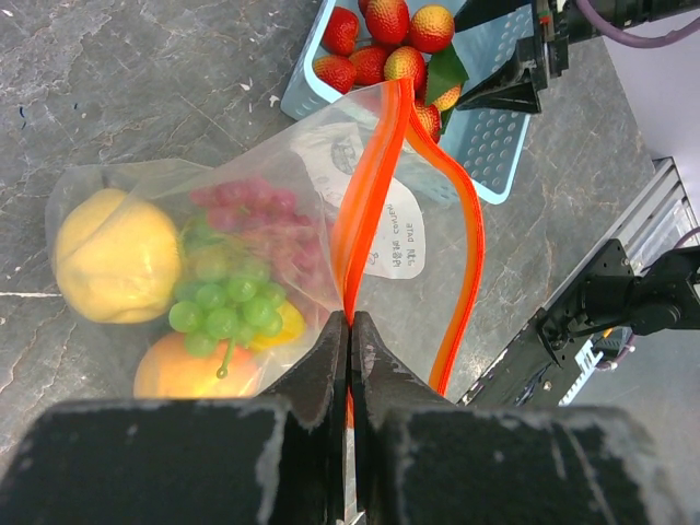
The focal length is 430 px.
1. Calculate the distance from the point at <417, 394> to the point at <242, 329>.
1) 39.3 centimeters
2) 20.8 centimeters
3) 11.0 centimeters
2)
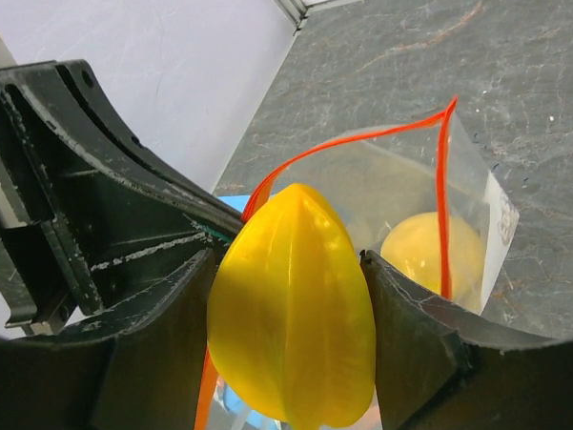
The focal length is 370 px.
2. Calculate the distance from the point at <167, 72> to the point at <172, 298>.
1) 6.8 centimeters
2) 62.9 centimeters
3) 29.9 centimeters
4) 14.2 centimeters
2)
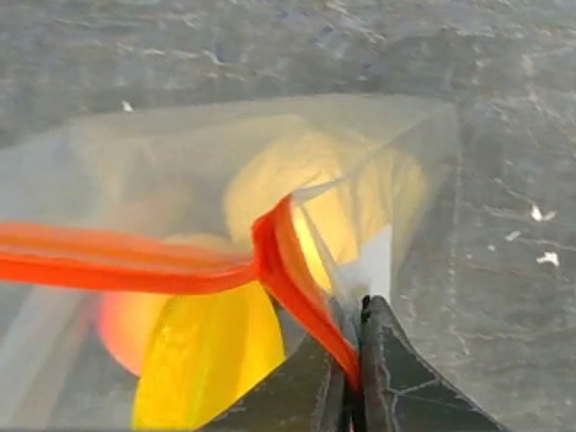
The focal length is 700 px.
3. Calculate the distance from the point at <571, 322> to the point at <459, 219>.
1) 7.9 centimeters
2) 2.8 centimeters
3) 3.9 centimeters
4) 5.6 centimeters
1)
